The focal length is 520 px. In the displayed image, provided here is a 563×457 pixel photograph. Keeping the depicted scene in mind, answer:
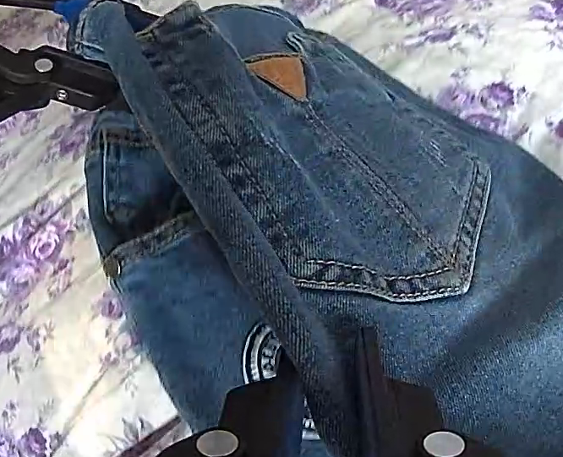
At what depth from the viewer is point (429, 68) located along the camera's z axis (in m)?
0.26

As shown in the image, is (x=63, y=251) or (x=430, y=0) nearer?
(x=63, y=251)

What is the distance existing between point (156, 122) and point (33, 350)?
149mm

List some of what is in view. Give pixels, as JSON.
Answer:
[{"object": "jeans", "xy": [368, 229]}]

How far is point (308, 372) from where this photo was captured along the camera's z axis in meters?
0.11

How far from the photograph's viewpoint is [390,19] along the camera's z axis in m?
0.30

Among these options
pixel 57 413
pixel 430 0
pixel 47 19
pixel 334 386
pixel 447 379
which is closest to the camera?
pixel 334 386

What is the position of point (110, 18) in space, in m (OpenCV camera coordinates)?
(-0.064, -0.076, 0.172)

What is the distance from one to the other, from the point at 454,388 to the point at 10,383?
0.20 m

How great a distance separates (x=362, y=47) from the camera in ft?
0.95

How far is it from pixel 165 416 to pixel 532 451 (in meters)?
0.14

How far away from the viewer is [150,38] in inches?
6.52

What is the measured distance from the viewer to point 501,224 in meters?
0.16

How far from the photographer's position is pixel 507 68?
0.822ft

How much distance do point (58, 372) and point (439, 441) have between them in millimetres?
195

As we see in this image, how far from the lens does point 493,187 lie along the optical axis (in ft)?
0.56

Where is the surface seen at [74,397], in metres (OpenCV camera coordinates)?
(-0.093, 0.075, 0.211)

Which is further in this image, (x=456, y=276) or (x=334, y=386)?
(x=456, y=276)
